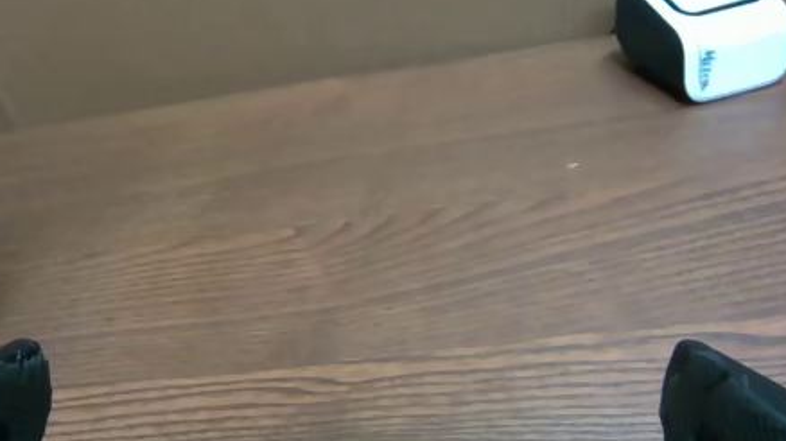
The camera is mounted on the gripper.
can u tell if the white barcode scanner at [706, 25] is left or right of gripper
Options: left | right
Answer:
right
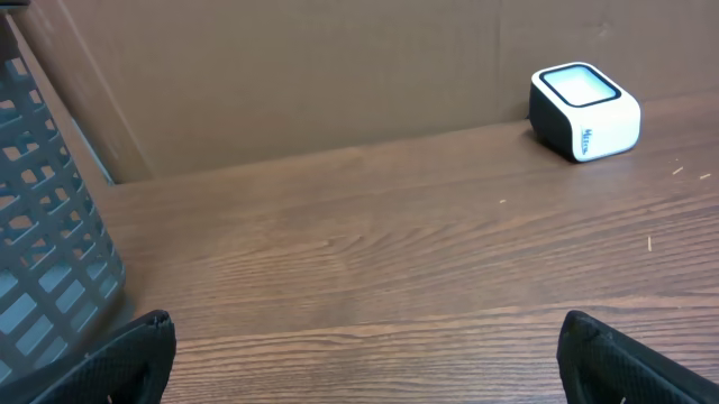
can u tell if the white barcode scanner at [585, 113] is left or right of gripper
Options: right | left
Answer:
right
